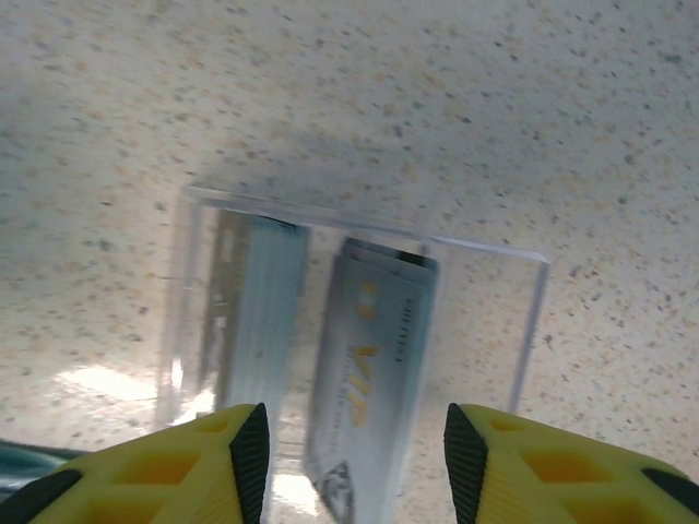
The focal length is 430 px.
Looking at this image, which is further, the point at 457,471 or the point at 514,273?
the point at 514,273

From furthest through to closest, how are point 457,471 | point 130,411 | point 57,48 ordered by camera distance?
point 130,411 → point 57,48 → point 457,471

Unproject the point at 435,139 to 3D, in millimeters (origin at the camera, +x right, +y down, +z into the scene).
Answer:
(34, -51, 173)

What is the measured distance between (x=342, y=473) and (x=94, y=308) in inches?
4.55

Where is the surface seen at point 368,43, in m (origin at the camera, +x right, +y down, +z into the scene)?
(0.007, -0.087, 0.165)

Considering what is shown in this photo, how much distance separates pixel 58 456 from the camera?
0.576 ft

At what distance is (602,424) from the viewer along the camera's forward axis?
19.8 centimetres

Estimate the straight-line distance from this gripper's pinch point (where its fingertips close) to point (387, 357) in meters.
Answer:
0.03

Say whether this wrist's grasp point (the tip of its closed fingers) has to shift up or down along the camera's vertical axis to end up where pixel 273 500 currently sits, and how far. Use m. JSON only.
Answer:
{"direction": "down", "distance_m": 0.069}

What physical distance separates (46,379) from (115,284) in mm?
49

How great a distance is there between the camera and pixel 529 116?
0.17m

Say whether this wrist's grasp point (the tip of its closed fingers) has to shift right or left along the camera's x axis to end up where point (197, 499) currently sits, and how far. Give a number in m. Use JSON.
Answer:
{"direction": "left", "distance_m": 0.022}

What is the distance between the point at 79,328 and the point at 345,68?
0.484 feet

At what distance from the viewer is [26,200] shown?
16.1 centimetres

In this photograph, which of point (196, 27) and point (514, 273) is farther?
point (514, 273)

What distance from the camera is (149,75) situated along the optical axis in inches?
6.27

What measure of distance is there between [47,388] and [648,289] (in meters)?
0.26

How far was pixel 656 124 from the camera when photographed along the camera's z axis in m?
0.18

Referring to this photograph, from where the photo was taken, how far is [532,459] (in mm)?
69

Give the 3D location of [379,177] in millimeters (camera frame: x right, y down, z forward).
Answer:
(11, -36, 173)

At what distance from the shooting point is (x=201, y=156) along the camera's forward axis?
16.5 cm

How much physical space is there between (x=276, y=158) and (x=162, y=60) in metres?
0.06

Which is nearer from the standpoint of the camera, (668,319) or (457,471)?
(457,471)

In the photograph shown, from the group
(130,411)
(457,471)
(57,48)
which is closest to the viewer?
(457,471)

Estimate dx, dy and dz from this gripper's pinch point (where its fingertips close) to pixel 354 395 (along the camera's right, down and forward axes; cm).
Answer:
(0.0, 0.7, 4.5)

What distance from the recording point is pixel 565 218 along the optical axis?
18.3 cm

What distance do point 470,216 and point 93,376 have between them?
6.62 inches
